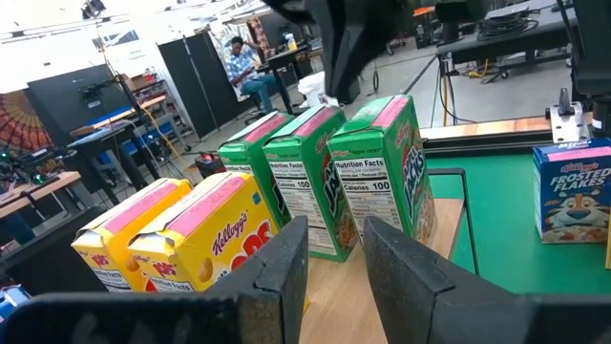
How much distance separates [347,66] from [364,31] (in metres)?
0.028

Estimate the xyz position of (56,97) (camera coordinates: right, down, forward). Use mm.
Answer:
(-2124, -650, 2583)

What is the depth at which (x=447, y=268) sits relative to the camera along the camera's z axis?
2.64 inches

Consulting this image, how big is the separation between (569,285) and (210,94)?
5504 mm

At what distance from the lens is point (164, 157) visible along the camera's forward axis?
3557mm

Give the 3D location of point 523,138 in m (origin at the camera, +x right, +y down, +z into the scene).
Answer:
(0.431, -0.074, 0.613)

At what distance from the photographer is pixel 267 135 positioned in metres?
0.271

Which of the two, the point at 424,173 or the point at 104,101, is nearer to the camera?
the point at 424,173

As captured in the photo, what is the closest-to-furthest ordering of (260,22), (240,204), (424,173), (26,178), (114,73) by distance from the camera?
(240,204), (424,173), (26,178), (114,73), (260,22)

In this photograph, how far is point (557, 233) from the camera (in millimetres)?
381

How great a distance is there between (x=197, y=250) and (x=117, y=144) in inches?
128.61

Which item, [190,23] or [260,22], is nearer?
[260,22]

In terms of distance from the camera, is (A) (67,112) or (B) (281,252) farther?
(A) (67,112)

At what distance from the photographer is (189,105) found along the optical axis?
502.8cm

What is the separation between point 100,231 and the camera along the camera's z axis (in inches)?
7.20

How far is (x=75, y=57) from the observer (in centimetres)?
435.8

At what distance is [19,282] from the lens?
1.721 metres

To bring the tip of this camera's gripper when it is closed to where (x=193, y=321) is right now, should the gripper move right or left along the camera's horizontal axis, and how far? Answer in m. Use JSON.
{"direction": "left", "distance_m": 0.024}

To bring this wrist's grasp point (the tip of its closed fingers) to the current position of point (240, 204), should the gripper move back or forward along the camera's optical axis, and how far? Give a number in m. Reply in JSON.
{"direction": "forward", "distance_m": 0.073}

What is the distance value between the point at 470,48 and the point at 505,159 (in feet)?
1.684

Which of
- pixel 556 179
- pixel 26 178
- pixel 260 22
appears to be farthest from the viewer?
pixel 260 22

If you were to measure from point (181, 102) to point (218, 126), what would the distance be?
28.25 inches

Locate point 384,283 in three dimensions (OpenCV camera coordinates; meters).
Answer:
(0.021, 0.030, 0.084)

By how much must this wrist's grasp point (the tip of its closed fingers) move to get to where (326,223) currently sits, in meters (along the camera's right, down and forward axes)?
(0.004, 0.020, 0.145)

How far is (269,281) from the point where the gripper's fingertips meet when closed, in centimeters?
5.0

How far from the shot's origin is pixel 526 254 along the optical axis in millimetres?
389

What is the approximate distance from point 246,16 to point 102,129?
275.0 cm
